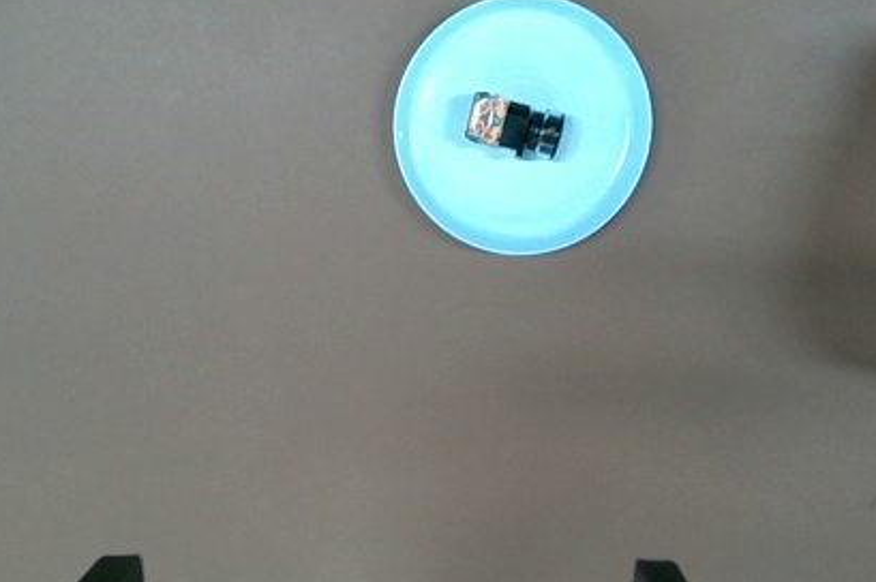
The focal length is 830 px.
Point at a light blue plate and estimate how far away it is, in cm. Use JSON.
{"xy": [532, 48], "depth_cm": 59.8}
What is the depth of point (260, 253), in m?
0.641
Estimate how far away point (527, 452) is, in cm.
66.5
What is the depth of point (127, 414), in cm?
66.9
